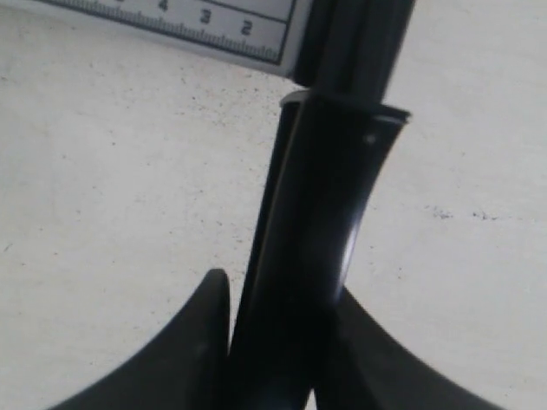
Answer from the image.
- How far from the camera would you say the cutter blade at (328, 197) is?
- 7.9 cm
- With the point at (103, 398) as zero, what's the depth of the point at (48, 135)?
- 8.3 cm
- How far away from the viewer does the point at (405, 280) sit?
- 16.9 cm
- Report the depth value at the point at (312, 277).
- 8.4 cm
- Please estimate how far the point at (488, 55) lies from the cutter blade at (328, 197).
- 10.1 cm
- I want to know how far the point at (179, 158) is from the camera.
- 15.0 cm
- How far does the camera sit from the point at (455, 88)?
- 14.6 cm
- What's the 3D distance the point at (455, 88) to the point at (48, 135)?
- 14.0 cm
